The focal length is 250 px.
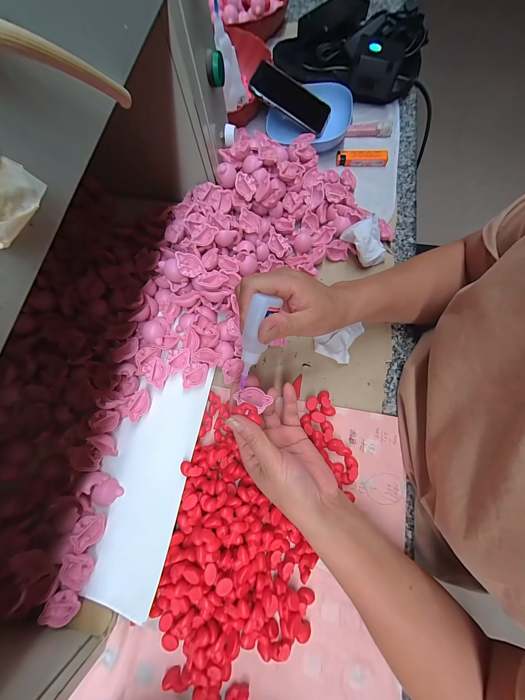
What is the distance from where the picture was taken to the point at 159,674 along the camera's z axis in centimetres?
24.9

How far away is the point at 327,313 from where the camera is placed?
230 millimetres

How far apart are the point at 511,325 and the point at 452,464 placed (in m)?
0.12

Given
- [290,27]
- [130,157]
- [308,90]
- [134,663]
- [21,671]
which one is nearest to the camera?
[21,671]

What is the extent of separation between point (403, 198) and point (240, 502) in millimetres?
492

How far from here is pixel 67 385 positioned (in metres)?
0.30

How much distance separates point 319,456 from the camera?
250mm

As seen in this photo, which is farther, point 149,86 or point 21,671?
point 149,86

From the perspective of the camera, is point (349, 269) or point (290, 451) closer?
point (290, 451)

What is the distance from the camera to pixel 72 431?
0.29 meters

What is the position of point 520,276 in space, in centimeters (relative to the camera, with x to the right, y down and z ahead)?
(19.4, -5.5, 18.5)

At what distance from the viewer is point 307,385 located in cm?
32.3

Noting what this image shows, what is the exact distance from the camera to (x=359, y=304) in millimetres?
259

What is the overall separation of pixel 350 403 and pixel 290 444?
0.340 ft

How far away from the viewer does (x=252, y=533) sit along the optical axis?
0.26m

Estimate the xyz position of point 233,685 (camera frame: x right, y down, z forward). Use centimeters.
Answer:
(-2.9, 33.2, 24.5)

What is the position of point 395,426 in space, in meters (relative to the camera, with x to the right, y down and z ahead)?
(0.162, 0.093, 0.301)

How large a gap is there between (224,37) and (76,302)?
1.711ft

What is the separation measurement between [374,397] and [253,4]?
81.3 centimetres

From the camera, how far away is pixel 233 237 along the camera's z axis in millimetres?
336

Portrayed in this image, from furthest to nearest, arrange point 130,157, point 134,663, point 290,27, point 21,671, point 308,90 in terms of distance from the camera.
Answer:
point 290,27
point 308,90
point 130,157
point 134,663
point 21,671

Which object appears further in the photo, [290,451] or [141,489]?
[141,489]

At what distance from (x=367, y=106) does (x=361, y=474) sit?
1.989 feet
